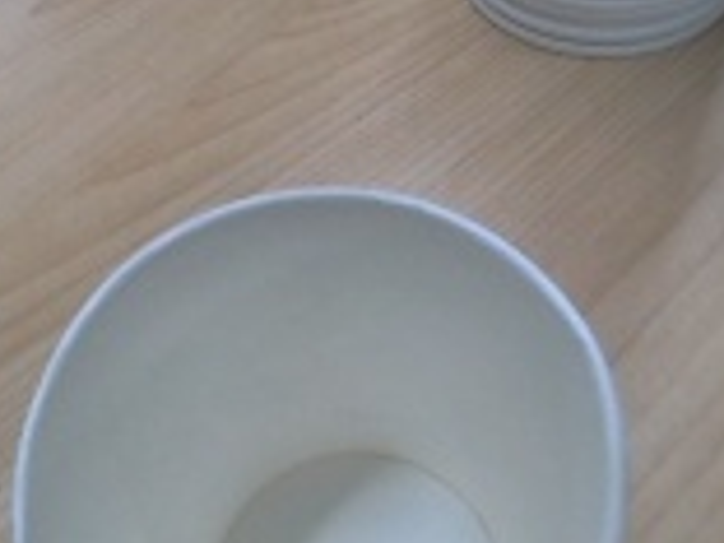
<question>Okay, the surface at (x=661, y=433) versus the surface at (x=327, y=2): which one's closer to the camera?</question>
<answer>The surface at (x=661, y=433).</answer>
<question>How far off is the surface at (x=679, y=341) from whoever took this picture? A rough figure will do.</question>
<answer>~8 in.</answer>
<question>So how far away from us is the surface at (x=178, y=206) in this picture? A rough figure will do.</question>
<answer>~9 in.</answer>
<question>How far apart are the surface at (x=661, y=433) and the surface at (x=178, y=206) in real space, point to point? A rough figure will do.</question>
<answer>~5 in.</answer>
<question>Please tell me the depth of the surface at (x=457, y=155) as seen from the camera. A rough figure will do.</question>
<answer>~9 in.</answer>
<question>Say how far the surface at (x=327, y=2) is from the surface at (x=457, y=155). A rough figure will do.</question>
<answer>~2 in.</answer>
<question>Calculate the distance from the surface at (x=252, y=169) to the surface at (x=508, y=44). A rough figure will do.</question>
<answer>~3 in.</answer>
